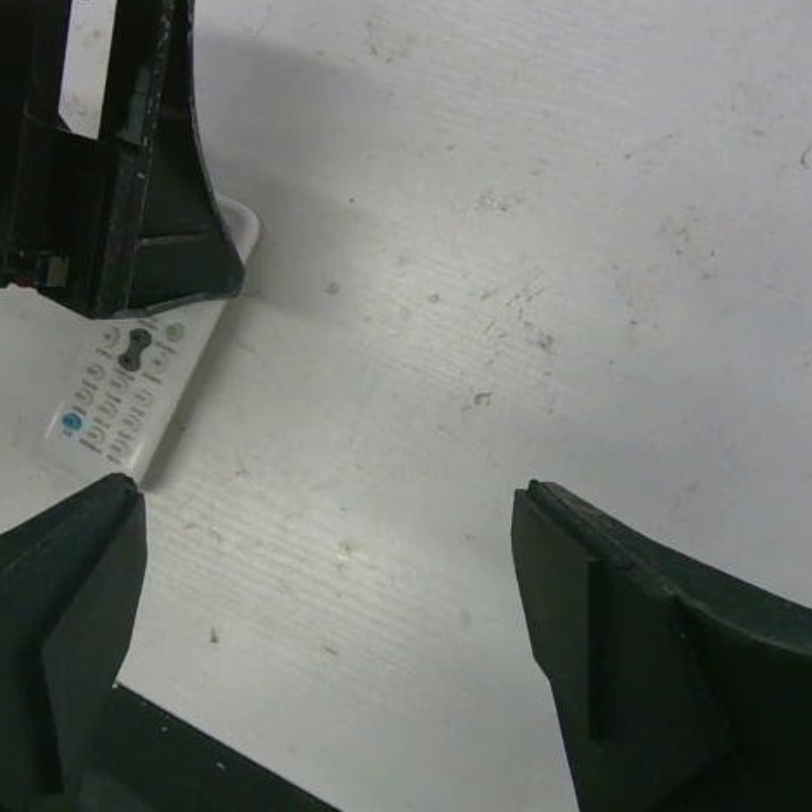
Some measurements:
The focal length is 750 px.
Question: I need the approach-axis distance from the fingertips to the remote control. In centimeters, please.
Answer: 13.1

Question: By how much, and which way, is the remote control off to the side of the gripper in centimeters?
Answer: left by 8.0

